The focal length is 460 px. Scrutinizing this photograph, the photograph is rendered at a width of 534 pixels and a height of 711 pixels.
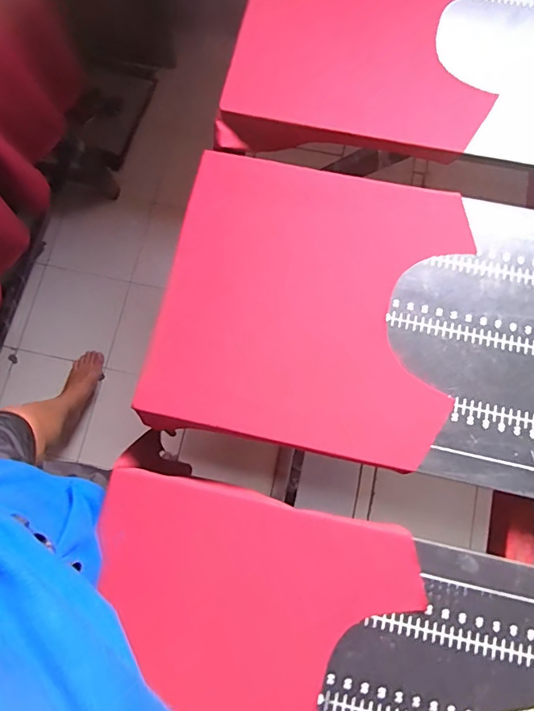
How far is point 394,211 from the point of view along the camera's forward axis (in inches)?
26.39

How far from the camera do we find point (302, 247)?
0.677m

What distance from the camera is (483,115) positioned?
28.09 inches

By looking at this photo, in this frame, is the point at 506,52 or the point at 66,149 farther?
the point at 66,149

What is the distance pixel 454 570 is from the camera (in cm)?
56.6

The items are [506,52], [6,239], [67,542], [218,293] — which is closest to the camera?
[67,542]

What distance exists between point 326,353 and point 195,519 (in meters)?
0.282

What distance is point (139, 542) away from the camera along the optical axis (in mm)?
578

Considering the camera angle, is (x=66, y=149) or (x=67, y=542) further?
(x=66, y=149)

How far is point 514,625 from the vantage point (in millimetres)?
552

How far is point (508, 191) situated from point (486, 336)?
0.269m

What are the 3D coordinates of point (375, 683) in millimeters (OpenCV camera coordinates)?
(128, 388, 542)

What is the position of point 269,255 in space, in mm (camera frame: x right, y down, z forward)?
(3, -148, 679)

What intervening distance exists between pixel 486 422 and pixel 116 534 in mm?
497

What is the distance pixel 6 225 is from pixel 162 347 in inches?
25.00

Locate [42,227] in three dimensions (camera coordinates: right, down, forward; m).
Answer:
(-0.819, -0.466, 1.673)

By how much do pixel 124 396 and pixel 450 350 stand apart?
122.4cm

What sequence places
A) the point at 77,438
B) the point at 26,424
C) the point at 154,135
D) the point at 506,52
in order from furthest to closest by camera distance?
1. the point at 154,135
2. the point at 77,438
3. the point at 26,424
4. the point at 506,52

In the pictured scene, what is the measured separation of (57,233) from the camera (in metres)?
1.699

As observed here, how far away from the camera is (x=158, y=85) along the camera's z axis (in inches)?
73.51

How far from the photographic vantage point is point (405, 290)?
0.647 meters

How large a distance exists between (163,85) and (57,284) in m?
0.927

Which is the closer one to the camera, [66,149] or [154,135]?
[66,149]
